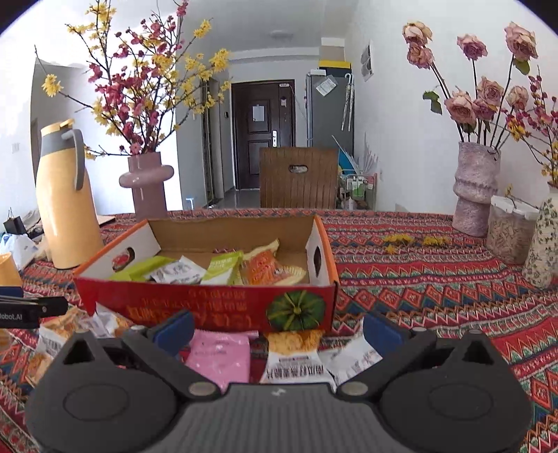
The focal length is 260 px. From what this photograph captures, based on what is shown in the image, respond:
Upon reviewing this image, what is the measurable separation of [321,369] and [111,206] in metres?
3.380

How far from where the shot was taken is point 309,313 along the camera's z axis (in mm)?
251

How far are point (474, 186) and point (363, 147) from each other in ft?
6.881

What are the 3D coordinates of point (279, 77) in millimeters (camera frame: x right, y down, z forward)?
(-2, -3036, 3801)

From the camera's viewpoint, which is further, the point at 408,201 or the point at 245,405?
the point at 408,201

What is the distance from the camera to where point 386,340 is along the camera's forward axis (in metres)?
0.098

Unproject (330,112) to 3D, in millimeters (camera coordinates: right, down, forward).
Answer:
(604, -1652, 2714)

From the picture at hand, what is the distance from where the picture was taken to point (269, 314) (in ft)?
0.830

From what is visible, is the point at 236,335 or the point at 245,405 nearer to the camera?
the point at 245,405

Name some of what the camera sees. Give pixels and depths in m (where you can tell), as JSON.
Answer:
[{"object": "open cardboard snack box", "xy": [206, 303], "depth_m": 0.251}, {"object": "lidded jar", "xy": [511, 233]}, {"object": "red patterned cloth", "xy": [436, 279], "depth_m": 0.361}, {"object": "pink packet", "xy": [220, 355], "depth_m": 0.220}]

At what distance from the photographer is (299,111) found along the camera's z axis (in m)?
4.168

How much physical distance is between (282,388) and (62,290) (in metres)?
0.474

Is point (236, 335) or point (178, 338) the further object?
point (236, 335)

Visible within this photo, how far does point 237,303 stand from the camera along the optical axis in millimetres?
248

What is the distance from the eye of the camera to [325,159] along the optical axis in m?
1.186

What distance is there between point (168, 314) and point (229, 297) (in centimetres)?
7.9

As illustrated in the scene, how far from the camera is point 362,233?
55.0cm

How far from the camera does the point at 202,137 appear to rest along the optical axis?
10.750ft
